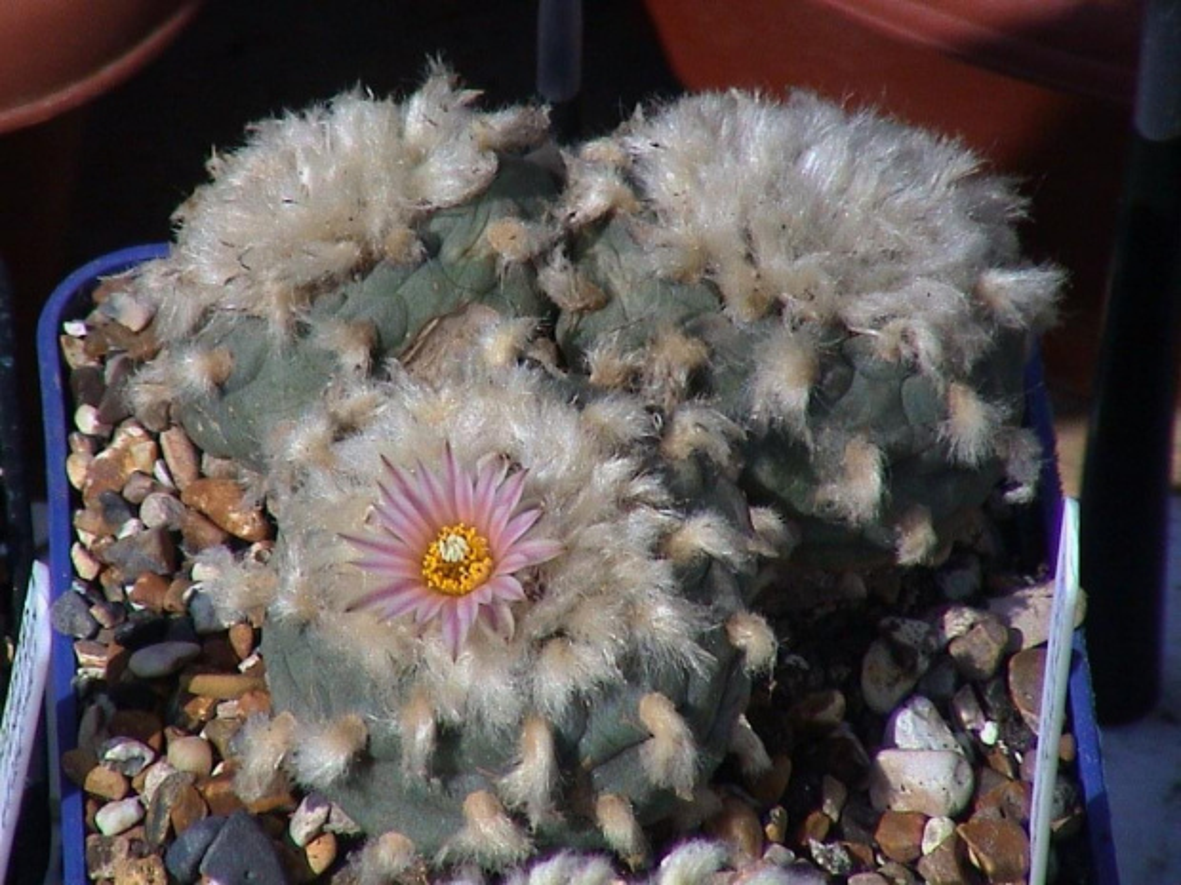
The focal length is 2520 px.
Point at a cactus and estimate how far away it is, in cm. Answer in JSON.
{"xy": [505, 623], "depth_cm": 26.2}
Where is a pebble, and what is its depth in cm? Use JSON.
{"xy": [920, 781], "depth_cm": 30.9}
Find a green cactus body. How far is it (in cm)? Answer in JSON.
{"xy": [816, 311], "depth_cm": 29.4}
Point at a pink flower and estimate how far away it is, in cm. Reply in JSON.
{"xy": [450, 547], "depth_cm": 26.4}
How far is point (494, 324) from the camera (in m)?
0.29
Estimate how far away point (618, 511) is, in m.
0.27
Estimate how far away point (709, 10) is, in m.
0.43
